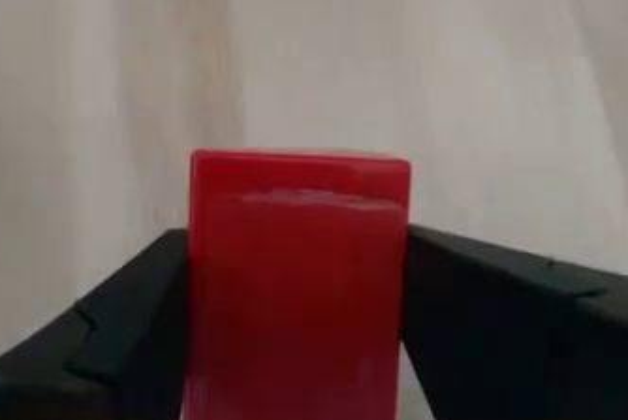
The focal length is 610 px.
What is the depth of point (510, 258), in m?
0.086
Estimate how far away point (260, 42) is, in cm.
17.0
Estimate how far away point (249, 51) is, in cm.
16.9
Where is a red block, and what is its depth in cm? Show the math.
Location: (298, 289)
Opposite edges: (191, 320), (401, 328)
Apparent size = sqrt((401 - 191)**2 + (328 - 320)**2) = 210 px
Real size ~ 3.1 cm
Depth = focal length * real size / apparent size = 610 * 3.1 / 210 = 9.0 cm
